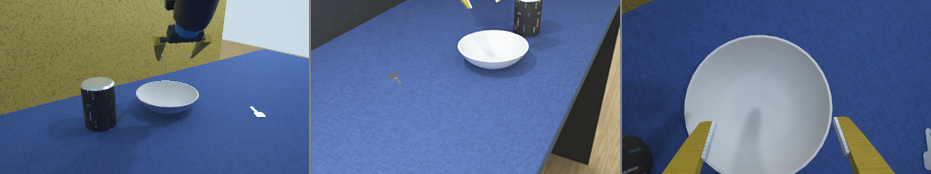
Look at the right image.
1. Distance from camera to the bowl seen at [761, 106]: does it exceed 0.2 metres? (yes/no)
Yes
2. Could you check which is nearer to the camera, pixel [888, 61] or pixel [634, 137]? Answer in a sentence.
Of pixel [888, 61] and pixel [634, 137], nearest the camera position is pixel [634, 137].
3. What is the distance between the camera and pixel [634, 86] in metres? Tell me briefly.
The photo places pixel [634, 86] at a depth of 0.252 metres.
